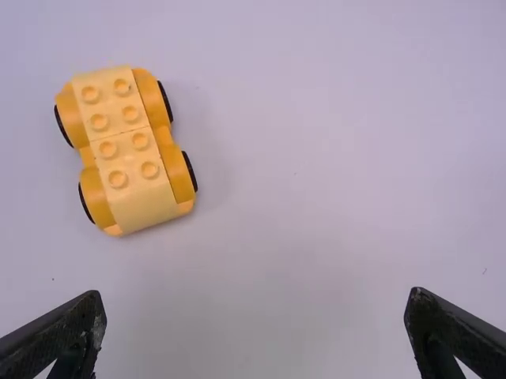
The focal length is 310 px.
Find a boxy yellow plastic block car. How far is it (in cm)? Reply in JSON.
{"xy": [137, 183], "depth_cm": 15.8}
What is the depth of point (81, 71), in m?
0.203
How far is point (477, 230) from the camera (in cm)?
23.6
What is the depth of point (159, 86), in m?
0.186
